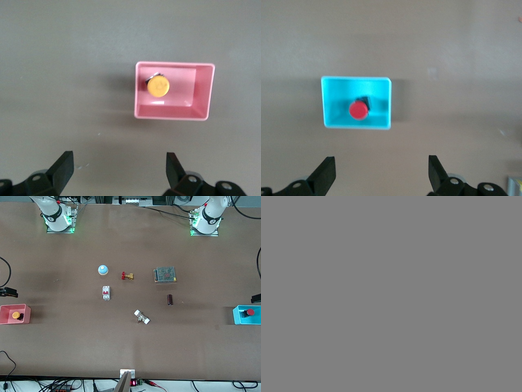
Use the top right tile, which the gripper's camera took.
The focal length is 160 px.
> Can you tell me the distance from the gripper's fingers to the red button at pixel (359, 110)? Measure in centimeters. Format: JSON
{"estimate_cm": 18.2}
